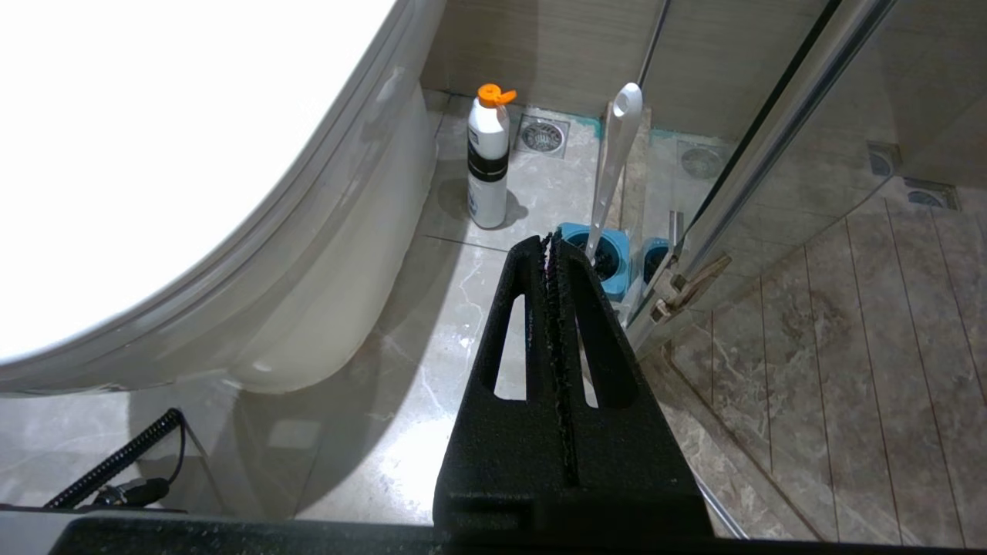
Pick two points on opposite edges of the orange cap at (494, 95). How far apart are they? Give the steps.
Real span ~ 5.2 cm
Opposite edges: (478, 95), (516, 95)
Apparent span = 516 - 478 = 38 px
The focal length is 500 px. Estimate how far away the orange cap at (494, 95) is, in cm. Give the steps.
Depth = focal length * real span / apparent span = 500 * 5.2 / 38 = 68.4 cm
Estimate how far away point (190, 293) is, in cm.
33.3
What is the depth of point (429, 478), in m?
0.64
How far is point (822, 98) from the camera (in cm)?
27.6
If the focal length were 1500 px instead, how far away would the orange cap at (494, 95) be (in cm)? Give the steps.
Depth = focal length * real span / apparent span = 1500 * 5.2 / 38 = 205.3 cm
